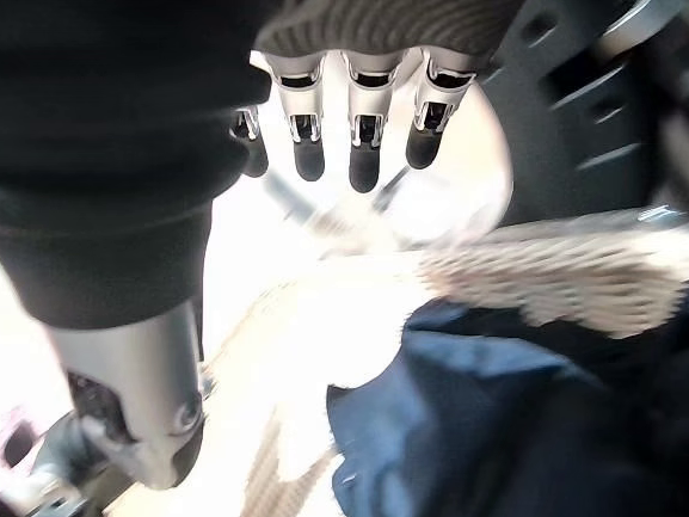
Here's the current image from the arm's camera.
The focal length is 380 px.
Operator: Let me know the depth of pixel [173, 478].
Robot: 0.096 m from the camera.
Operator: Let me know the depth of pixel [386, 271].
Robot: 0.320 m from the camera.
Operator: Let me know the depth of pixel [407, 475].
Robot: 0.173 m from the camera.
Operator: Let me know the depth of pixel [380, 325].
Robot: 0.324 m from the camera.
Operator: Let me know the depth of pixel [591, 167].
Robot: 0.225 m from the camera.
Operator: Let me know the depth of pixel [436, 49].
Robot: 0.099 m from the camera.
